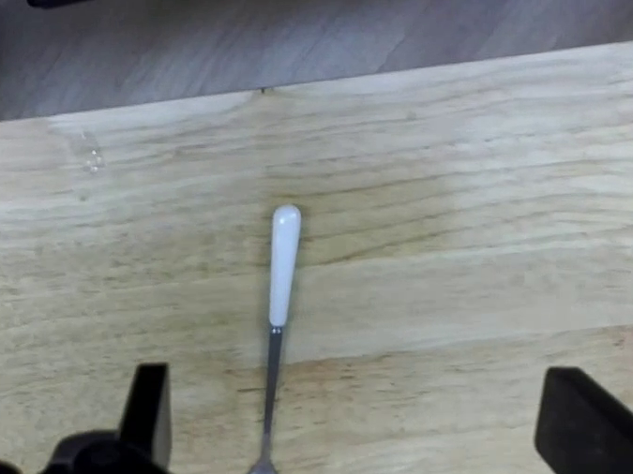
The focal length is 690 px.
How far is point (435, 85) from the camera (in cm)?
32.2
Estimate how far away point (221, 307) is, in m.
0.352
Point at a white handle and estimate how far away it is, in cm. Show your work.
Location: (286, 220)
Edge pixels: (280, 326), (287, 205)
Apparent size = sqrt((287 - 280)**2 + (326 - 205)**2) = 121 px
True size ~ 6.2 cm
Depth = focal length * true size / apparent size = 690 * 6.2 / 121 = 35.4 cm
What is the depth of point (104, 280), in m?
0.348
